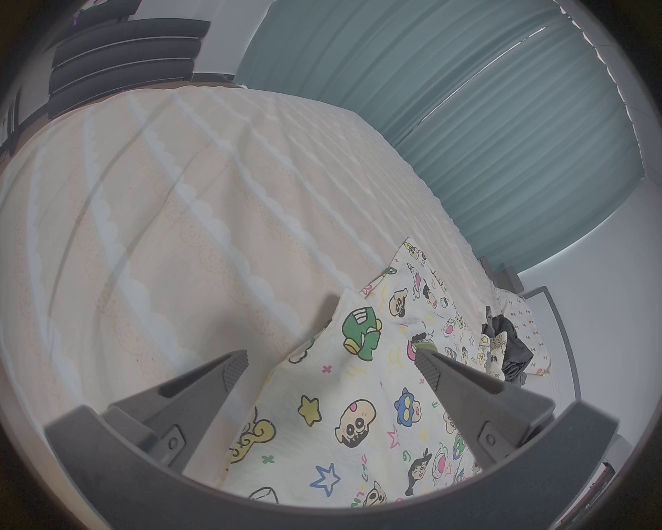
Check which of the spot at pixel (193, 352) and the spot at pixel (199, 209) is farther from the camera.
=> It's the spot at pixel (199, 209).
Identify whichever of the spot at pixel (335, 294) and the spot at pixel (419, 135) lies farther from the camera.
=> The farther one is the spot at pixel (419, 135).
Which one's nearer, the spot at pixel (394, 238) or the spot at pixel (188, 352)?
=> The spot at pixel (188, 352) is closest.
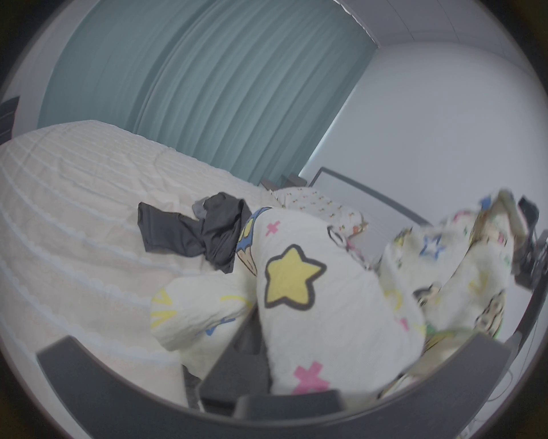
Check which of the spot at pixel (171, 277) and the spot at pixel (269, 129) is farther from the camera.
=> It's the spot at pixel (269, 129).
Identify whichever of the spot at pixel (337, 107) and the spot at pixel (163, 179) lies farther from the camera.
=> The farther one is the spot at pixel (337, 107).
Which one's nearer, the spot at pixel (290, 86) or the spot at pixel (298, 163)?
=> The spot at pixel (290, 86) is closest.
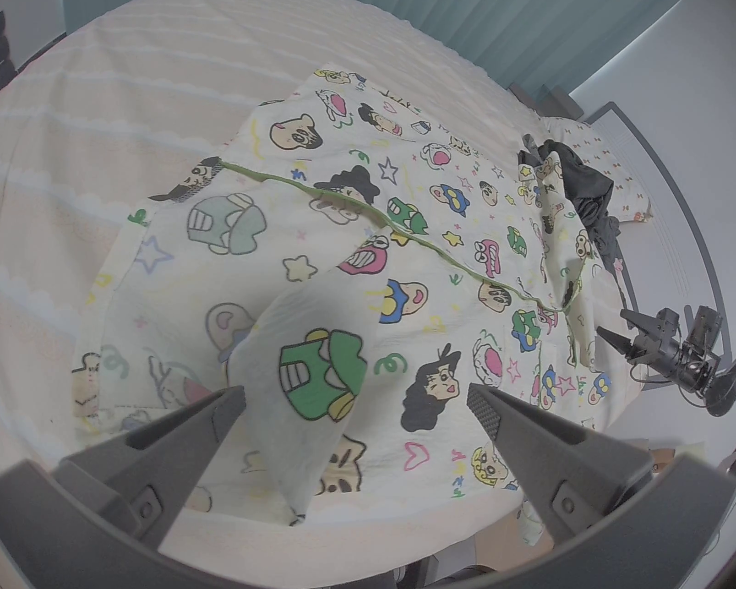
Check which of the spot at pixel (242, 273) and the spot at pixel (531, 371) is farther from the camera.
=> It's the spot at pixel (531, 371).
Identify whichever of the spot at pixel (406, 395) and the spot at pixel (160, 267) lies farther from the camera.
=> The farther one is the spot at pixel (406, 395).
Which one's nearer, the spot at pixel (469, 249) or the spot at pixel (182, 238)?
=> The spot at pixel (182, 238) is closest.
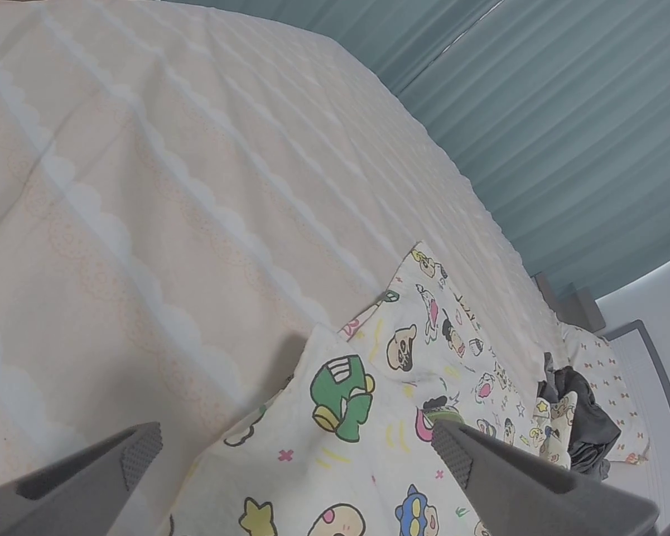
Check which of the spot at pixel (236, 431) and the spot at pixel (333, 101) is farther from the camera.
=> It's the spot at pixel (333, 101).
Identify whichever of the spot at pixel (133, 85) and the spot at pixel (426, 87) lies farther from the camera.
=> The farther one is the spot at pixel (426, 87).
Which one's nearer, the spot at pixel (291, 92) or the spot at pixel (109, 460)?
=> The spot at pixel (109, 460) is closest.
